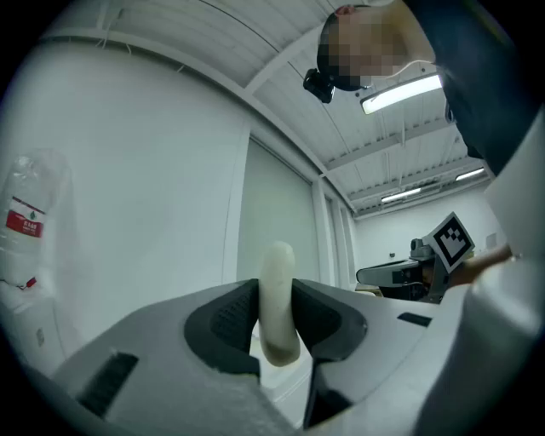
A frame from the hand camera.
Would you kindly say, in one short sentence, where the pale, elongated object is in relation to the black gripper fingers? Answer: The pale, elongated object is between the two black gripper fingers.
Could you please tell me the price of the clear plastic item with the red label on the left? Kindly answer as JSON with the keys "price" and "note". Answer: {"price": null, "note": "The price can't be told from the photo."}
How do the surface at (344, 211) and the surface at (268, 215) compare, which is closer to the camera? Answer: The closer one is the surface at (268, 215).
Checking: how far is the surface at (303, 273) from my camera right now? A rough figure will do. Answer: 152 cm, roughly.
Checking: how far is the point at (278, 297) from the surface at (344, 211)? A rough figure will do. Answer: That's roughly 378 cm.
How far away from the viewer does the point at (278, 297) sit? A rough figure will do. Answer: Depth: 9 cm.
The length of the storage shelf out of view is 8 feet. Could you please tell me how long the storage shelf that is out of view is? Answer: 8 feet.
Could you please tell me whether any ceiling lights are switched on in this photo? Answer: Yes, they are on.
